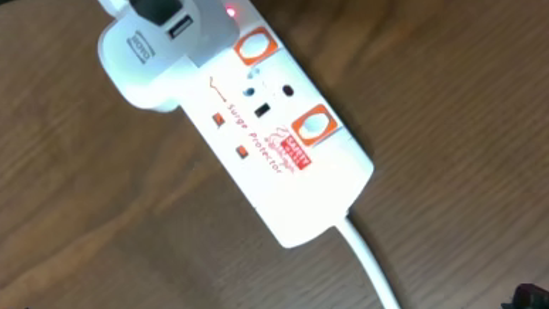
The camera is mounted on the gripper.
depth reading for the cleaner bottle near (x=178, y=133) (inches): Not in this picture
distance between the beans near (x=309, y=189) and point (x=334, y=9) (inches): Not found
the white power strip near (x=270, y=146) distance from viewpoint (inches): 10
measured depth of point (x=63, y=274) (inches): 12
viewer distance to point (x=107, y=44) (inches): 9
